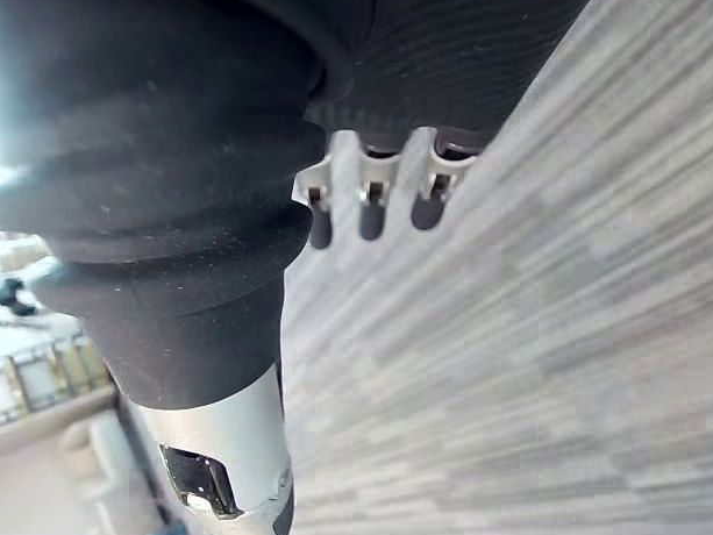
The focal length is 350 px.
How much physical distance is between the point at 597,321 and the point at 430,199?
0.491 metres

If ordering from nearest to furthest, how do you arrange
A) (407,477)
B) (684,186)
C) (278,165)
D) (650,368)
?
1. (278,165)
2. (684,186)
3. (650,368)
4. (407,477)

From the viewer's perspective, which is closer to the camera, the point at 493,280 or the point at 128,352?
the point at 128,352

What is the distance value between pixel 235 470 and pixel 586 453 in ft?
2.250

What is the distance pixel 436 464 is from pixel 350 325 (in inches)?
14.82

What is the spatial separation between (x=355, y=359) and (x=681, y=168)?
718 millimetres

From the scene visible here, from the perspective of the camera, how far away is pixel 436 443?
79.2cm

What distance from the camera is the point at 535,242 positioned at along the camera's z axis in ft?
1.848

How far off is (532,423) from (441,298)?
268mm

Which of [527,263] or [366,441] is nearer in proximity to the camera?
[527,263]

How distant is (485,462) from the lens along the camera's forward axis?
716mm

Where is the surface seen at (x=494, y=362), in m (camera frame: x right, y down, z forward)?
(0.252, 0.175, 0.654)

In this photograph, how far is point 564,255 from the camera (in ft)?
1.769

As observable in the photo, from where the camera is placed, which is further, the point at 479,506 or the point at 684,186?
the point at 479,506

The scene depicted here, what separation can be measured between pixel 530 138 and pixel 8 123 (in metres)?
0.601

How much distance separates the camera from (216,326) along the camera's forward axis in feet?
0.211

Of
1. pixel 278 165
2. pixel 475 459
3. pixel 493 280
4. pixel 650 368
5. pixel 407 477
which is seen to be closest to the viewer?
pixel 278 165

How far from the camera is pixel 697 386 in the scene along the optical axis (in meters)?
0.464

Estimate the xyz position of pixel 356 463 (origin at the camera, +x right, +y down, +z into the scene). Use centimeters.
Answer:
(-0.1, 57.2, 101.6)

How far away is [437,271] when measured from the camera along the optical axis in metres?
0.695

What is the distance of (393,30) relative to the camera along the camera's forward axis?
0.089 meters

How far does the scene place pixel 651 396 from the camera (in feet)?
1.643

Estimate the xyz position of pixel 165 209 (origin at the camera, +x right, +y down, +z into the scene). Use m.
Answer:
(-0.028, -0.008, 0.051)
